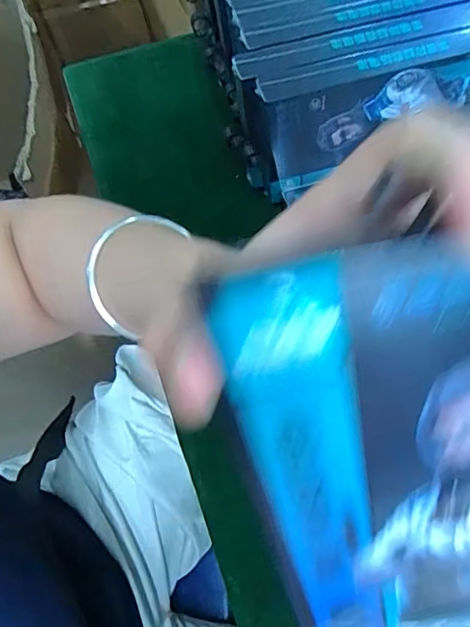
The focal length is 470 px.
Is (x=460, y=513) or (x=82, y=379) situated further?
(x=82, y=379)

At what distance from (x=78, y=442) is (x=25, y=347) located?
0.827 ft

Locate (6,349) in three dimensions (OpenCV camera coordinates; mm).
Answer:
(-136, 25, 306)

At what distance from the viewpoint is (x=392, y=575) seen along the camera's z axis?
138mm

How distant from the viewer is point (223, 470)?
0.870 ft

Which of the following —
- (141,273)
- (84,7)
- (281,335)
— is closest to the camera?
(281,335)

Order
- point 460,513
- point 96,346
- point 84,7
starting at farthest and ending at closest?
point 84,7 → point 96,346 → point 460,513

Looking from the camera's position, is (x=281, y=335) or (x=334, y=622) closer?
(x=281, y=335)

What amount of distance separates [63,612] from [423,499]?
0.934ft

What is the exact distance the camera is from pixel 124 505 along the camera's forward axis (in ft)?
1.608

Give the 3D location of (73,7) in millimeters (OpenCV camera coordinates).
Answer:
(-288, -554, 997)

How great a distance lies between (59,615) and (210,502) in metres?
0.135

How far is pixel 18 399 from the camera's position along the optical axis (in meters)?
0.750

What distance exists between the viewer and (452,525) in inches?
5.03

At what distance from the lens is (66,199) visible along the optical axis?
29.6 cm

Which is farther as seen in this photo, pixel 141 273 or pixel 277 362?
pixel 141 273

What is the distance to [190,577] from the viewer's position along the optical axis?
0.540 metres

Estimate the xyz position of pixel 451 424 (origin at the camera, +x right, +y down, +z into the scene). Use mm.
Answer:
(55, 28, 110)

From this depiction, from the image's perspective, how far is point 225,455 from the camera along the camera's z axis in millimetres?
265

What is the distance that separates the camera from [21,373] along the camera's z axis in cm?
74.0

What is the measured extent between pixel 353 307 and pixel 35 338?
260 mm

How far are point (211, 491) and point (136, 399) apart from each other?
0.252 meters

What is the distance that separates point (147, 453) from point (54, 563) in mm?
178
